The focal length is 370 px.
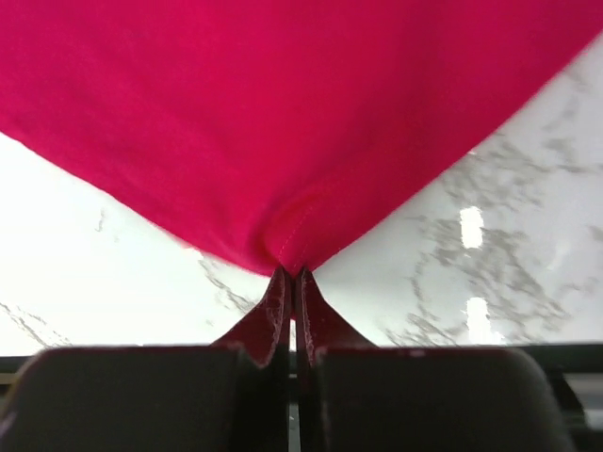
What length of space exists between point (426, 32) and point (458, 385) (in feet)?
0.339

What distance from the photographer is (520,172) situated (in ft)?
0.382

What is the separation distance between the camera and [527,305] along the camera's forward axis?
5.35 inches

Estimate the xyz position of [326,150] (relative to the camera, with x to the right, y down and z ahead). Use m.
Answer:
(0.009, -0.026, 0.126)

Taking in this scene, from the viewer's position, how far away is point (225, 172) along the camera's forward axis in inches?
5.46

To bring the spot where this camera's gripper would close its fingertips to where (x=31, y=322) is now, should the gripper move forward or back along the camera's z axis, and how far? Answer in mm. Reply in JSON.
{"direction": "forward", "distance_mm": 66}

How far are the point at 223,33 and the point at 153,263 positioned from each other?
105 millimetres

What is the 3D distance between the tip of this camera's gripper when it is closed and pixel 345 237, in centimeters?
2.7

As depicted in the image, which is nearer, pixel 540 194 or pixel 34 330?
pixel 540 194

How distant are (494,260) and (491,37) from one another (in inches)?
2.88

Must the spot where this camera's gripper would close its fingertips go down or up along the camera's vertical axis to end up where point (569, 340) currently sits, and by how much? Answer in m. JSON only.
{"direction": "down", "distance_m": 0.023}

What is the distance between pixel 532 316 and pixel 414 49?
0.349 ft

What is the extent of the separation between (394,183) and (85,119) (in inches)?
4.78

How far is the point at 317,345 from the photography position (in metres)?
0.076

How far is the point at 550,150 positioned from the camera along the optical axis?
111 mm

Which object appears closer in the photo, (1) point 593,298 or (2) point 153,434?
(2) point 153,434

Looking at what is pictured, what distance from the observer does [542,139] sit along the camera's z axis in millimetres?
111

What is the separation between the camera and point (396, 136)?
0.120 metres

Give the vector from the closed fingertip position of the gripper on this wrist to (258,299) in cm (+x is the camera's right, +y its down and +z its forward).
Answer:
(-1.7, 1.2, 1.6)

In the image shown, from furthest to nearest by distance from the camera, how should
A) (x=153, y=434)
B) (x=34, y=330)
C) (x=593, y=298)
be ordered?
1. (x=34, y=330)
2. (x=593, y=298)
3. (x=153, y=434)

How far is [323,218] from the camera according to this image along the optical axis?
0.135 metres

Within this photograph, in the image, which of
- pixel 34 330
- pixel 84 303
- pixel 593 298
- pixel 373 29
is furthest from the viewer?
pixel 34 330

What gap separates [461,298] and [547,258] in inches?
1.28

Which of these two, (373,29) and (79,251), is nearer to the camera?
(373,29)

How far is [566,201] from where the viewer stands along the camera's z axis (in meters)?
0.117

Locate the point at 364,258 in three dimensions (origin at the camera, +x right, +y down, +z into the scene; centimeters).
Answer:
(2.5, 1.2, 14.3)

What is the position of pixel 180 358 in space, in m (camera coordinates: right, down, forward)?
(-0.011, 0.012, 0.033)
